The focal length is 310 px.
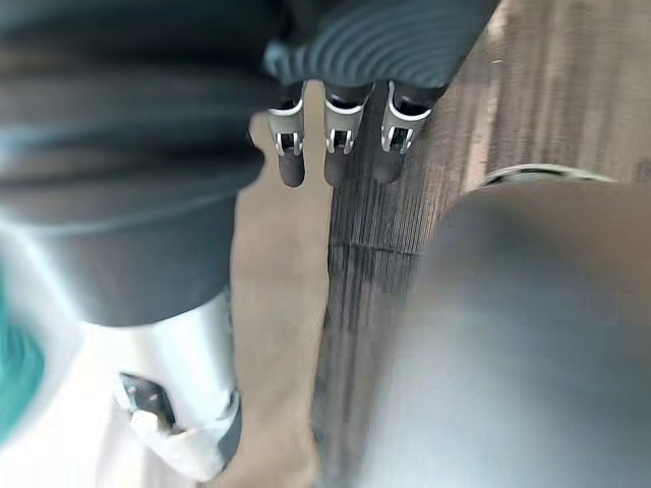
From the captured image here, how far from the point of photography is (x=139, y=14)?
47 millimetres

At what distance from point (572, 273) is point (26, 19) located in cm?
18.3

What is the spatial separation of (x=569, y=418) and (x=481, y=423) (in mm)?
30

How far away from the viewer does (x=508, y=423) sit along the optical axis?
11.9cm

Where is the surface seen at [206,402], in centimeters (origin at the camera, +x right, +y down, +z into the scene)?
(-3.8, 5.0, 10.6)

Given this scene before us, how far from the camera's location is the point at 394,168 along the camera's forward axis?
15.0cm

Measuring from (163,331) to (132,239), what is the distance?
32 millimetres

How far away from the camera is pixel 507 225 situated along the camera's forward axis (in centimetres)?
16.1

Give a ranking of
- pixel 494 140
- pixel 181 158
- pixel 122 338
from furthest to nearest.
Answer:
pixel 494 140 → pixel 122 338 → pixel 181 158

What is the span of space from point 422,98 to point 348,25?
0.053 m

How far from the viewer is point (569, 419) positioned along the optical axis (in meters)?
0.109

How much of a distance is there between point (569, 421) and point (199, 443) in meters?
0.134

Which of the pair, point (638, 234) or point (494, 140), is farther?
point (494, 140)

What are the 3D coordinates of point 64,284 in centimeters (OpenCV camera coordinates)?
(-5.9, 0.7, 7.1)

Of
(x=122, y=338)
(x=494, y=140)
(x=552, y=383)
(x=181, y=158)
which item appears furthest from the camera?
(x=494, y=140)

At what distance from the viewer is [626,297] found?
0.387 ft

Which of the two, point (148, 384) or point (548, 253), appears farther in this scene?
point (548, 253)

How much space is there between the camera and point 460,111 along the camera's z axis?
21.73 inches

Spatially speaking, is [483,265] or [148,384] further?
[483,265]

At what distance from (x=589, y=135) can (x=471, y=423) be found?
0.591m

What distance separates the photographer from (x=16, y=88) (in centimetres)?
4.4

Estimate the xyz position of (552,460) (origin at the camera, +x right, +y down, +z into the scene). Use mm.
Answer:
(83, 72, 107)

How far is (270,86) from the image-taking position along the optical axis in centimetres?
6.2
